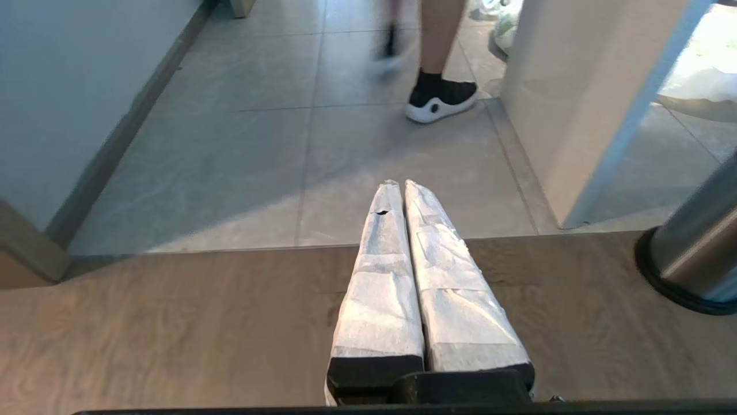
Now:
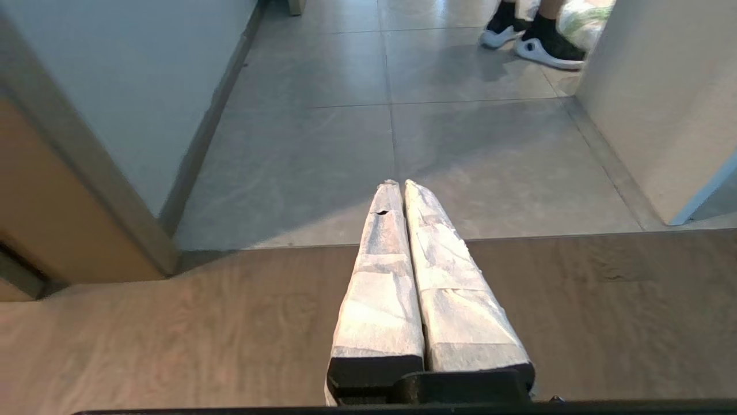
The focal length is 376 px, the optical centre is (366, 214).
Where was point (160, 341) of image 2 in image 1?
[34, 348]
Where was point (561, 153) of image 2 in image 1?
[472, 156]
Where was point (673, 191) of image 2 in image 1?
[564, 194]
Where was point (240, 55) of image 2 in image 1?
[174, 58]
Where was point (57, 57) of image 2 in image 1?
out of view
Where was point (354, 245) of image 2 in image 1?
[246, 250]
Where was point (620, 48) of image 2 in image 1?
[527, 51]
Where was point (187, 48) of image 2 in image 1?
[97, 53]
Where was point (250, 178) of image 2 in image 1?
[159, 183]
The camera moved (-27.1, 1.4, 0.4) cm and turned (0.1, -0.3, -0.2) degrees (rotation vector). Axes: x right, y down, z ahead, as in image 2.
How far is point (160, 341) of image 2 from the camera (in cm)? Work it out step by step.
In image 1: (34, 348)
Lens distortion: small
With the camera's turn undone = (34, 348) rotated by (-0.1, 0.3, 0.2) degrees = (37, 347)
Shift in x = 37 - 160 = -123 px
Pixels from centre = 37 - 366 = -329 px
Depth = (focal length * move right - pixels from centre * move ahead) / shift = (376 * (-27.1) - (-329) * 0.4) / (-123) = (-10189.6 - (-131.6)) / (-123) = -10058 / (-123) = 81.8 cm
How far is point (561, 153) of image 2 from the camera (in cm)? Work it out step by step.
In image 1: (472, 156)
Lens distortion: small
With the camera's turn undone = (472, 156) rotated by (-0.1, 0.3, 0.2) degrees = (474, 157)
Shift in x = 474 - 561 = -87 px
Pixels from centre = 474 - 366 = 108 px
Depth = (focal length * move right - pixels from centre * move ahead) / shift = (376 * (-27.1) - 108 * 0.4) / (-87) = (-10189.6 - 43.2) / (-87) = -10232.8 / (-87) = 117.6 cm
